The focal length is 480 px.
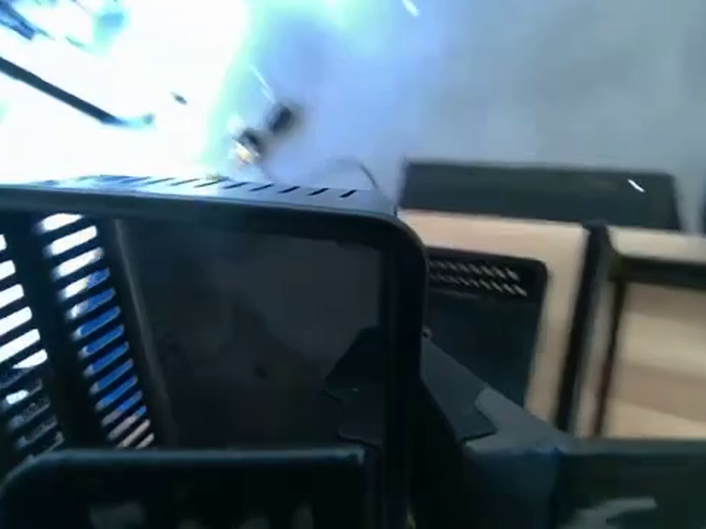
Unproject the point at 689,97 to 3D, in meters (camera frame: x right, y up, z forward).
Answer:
(0.372, 0.185, 0.530)

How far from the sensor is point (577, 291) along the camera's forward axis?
25.2cm

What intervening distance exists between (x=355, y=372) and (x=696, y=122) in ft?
1.905

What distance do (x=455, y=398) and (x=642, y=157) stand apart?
1.900ft

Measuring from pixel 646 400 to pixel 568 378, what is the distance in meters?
0.184

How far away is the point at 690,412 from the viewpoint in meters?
0.360

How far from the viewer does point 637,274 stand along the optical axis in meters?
0.398

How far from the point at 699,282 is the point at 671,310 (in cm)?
3.0

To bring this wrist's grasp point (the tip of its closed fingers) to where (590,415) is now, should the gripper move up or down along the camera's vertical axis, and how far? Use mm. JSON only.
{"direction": "down", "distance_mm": 105}

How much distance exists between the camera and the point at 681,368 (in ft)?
1.213

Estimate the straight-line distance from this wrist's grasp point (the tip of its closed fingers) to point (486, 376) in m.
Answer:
0.203

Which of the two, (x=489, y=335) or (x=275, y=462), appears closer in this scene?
(x=275, y=462)

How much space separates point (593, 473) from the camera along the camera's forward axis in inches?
1.39

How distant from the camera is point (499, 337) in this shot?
11.34 inches

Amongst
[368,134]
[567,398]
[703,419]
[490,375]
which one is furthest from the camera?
[368,134]

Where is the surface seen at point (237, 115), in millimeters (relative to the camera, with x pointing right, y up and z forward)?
(-392, 505, 1601)

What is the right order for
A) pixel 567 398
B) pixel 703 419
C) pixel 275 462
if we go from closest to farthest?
pixel 275 462 < pixel 567 398 < pixel 703 419

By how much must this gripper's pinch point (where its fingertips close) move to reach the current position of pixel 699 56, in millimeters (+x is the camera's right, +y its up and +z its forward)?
(385, 256, 435)

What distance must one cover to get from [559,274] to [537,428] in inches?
8.42

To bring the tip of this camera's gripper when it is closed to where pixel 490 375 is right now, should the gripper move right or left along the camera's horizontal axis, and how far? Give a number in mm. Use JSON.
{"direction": "right", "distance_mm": 75}

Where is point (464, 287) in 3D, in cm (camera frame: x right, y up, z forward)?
(6.8, -1.4, 29.2)

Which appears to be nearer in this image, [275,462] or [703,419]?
[275,462]

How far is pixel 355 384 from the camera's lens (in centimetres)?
7.5

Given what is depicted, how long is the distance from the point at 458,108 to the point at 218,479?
1.010 meters

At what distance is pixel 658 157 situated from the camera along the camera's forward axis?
0.518m

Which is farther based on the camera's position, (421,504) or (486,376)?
(486,376)

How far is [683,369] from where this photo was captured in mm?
369
